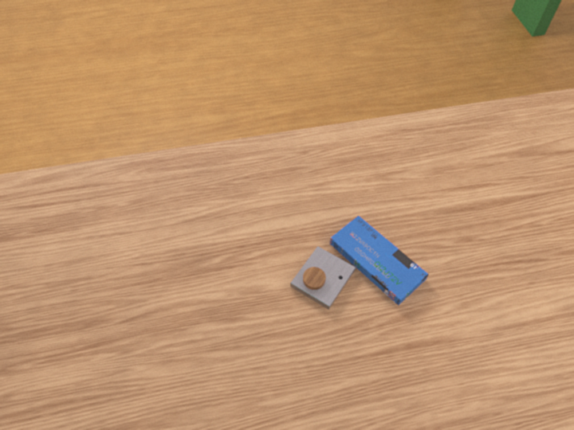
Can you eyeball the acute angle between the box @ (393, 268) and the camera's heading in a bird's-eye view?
approx. 42 degrees
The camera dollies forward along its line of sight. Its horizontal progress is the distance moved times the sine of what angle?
approx. 35 degrees
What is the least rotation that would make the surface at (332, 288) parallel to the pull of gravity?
approx. 90 degrees
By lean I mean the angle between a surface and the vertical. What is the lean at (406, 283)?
approx. 90 degrees
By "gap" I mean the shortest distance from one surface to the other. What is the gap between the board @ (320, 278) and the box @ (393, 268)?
approx. 5 mm
